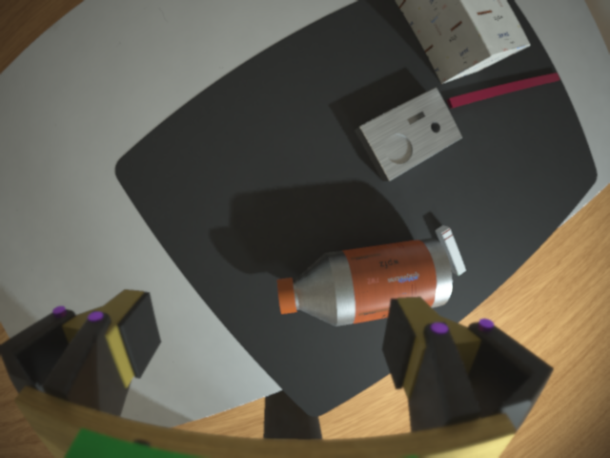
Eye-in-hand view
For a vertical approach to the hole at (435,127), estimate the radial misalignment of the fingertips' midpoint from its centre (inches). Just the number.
7
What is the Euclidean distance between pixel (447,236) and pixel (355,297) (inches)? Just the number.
5
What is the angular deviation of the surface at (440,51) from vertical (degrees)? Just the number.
0
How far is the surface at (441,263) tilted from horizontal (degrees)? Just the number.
31
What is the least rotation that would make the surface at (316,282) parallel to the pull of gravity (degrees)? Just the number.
41
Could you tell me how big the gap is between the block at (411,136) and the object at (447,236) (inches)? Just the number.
3
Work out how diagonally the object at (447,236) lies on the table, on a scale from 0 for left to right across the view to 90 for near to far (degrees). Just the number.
61
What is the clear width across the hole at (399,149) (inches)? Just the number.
1
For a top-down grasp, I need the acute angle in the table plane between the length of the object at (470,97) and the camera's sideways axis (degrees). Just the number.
21
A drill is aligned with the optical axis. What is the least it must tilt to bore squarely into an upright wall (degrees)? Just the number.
81
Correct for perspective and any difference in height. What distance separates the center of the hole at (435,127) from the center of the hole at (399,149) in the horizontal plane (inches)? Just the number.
2
